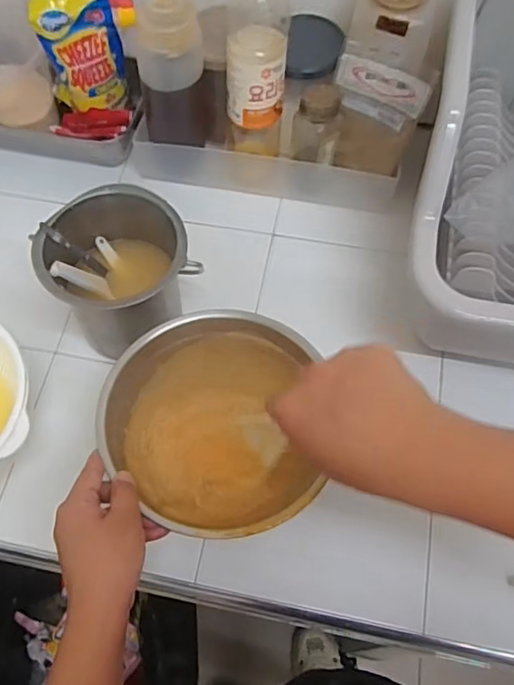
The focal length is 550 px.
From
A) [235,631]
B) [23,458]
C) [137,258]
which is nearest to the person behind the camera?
[23,458]

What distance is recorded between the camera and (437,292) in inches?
19.46

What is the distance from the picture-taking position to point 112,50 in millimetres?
651

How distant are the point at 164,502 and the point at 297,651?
897 millimetres

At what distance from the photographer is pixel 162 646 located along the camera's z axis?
2.332ft

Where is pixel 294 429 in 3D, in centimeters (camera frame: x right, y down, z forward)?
(1.9, 5.0, 29.7)

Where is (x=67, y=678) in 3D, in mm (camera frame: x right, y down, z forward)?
(-113, 201, 292)

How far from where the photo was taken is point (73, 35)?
2.025 feet

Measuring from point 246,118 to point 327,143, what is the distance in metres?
0.09

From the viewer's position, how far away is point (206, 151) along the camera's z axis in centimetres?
68.4

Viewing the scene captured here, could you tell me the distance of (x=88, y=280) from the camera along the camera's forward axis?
504 mm

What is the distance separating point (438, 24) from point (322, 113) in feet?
0.41

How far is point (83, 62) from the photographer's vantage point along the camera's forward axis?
0.64 meters

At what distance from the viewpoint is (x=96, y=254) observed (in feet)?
1.80

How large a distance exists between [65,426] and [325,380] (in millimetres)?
350

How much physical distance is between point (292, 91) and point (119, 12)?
0.657ft

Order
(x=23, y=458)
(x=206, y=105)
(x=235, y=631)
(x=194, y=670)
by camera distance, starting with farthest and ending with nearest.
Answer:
(x=235, y=631) → (x=194, y=670) → (x=206, y=105) → (x=23, y=458)

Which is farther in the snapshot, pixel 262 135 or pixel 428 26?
pixel 262 135

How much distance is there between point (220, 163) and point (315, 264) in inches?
6.96

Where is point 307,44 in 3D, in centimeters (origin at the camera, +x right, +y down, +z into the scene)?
(5.0, -31.0, 64.4)

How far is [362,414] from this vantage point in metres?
0.28

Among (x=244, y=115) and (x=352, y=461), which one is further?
(x=244, y=115)

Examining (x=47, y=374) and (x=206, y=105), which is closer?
(x=47, y=374)
